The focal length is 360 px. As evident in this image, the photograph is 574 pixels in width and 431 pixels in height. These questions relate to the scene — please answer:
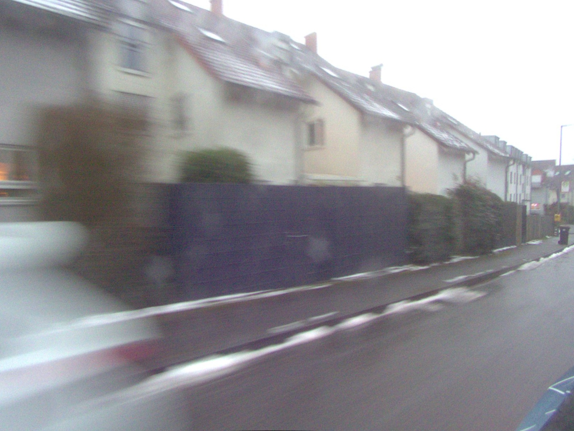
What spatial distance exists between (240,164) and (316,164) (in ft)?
25.4

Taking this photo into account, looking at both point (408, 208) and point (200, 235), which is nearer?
point (200, 235)

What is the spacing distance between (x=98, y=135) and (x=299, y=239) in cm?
360

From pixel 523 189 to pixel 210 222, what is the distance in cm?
5943

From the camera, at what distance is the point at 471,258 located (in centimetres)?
1087

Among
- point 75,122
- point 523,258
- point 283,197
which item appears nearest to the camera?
point 75,122

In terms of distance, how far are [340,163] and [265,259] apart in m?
9.53

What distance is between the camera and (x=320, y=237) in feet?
22.7

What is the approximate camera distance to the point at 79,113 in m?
5.09

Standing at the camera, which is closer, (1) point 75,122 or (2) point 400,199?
(1) point 75,122

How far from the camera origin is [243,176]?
864cm

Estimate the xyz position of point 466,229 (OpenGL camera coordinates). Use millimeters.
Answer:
(6019, -453, -12179)

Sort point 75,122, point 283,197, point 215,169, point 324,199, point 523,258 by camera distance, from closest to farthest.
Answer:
point 75,122 → point 283,197 → point 324,199 → point 215,169 → point 523,258

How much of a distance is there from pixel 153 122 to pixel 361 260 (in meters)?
4.98

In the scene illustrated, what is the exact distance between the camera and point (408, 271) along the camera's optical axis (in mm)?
8338

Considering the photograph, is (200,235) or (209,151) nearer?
(200,235)

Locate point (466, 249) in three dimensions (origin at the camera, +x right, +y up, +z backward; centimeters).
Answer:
(623, -113, -1265)

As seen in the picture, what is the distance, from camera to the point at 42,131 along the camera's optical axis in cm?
507

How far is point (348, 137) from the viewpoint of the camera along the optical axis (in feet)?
47.2

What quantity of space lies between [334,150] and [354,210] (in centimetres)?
787

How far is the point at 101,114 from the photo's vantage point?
4.81 metres

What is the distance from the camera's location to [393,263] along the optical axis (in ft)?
28.6

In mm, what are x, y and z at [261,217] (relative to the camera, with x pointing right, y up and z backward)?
(-427, -39, -5867)
